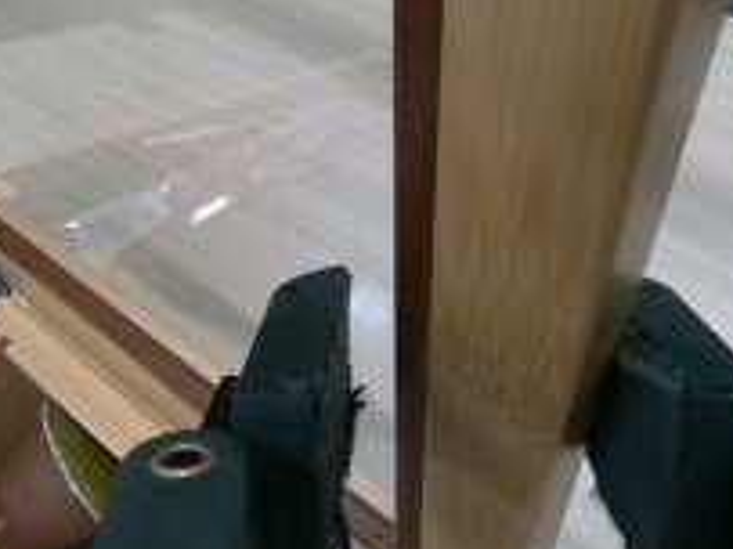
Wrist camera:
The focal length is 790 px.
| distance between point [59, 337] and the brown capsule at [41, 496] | 4 cm |
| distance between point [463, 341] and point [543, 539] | 3 cm |
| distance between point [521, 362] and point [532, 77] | 3 cm |
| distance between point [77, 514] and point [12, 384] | 4 cm |
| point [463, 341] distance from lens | 8 cm |
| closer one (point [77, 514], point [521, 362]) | Point [521, 362] |
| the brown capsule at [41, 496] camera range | 21 cm |
